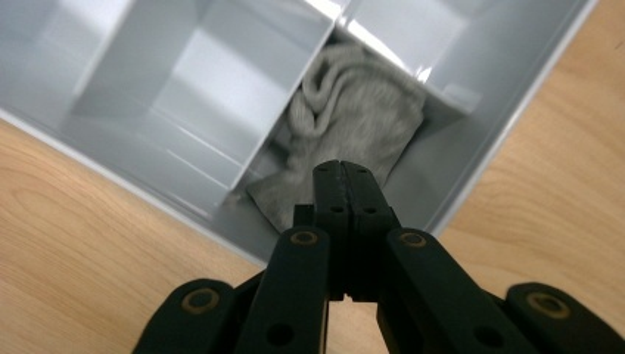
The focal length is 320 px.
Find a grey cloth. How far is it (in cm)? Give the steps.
Location: (354, 115)
Opposite edges: (287, 121), (385, 176)
Apparent span = sqrt((385 - 287)**2 + (176 - 121)**2) = 112 px
Actual span ~ 5.1 cm
Depth = focal length * actual span / apparent span = 320 * 5.1 / 112 = 14.6 cm
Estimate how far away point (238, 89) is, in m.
0.166
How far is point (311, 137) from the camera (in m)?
0.139
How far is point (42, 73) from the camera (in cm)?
13.5
